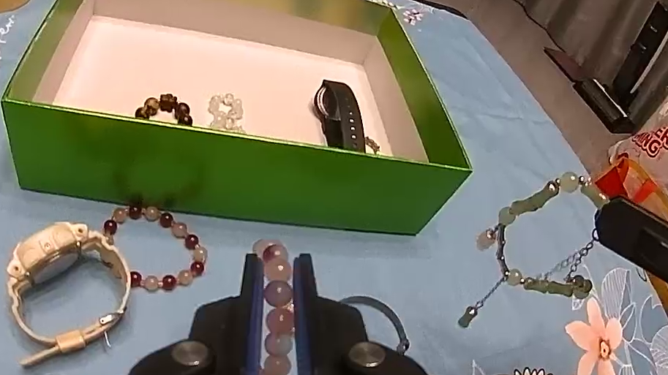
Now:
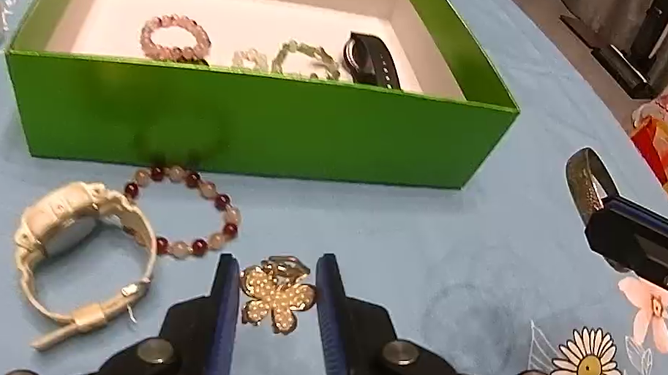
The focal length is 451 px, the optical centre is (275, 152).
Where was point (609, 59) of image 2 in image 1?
[590, 93]
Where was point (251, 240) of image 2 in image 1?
[216, 277]
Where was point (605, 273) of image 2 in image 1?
[555, 315]
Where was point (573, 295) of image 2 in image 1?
[517, 337]
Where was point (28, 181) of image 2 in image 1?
[17, 212]
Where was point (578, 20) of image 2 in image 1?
[562, 53]
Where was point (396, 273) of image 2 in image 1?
hidden
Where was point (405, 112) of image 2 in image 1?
[365, 171]
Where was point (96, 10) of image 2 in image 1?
[85, 44]
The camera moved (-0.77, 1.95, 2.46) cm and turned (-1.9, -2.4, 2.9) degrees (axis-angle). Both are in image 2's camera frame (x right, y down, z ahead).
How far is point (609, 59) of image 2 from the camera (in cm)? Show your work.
In image 1: (590, 93)
Lens distortion: too large to triangulate
Depth by eye: about 164.2 cm
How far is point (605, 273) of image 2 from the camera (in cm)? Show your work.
In image 1: (555, 315)
Lens distortion: too large to triangulate
Depth by eye: about 26.3 cm
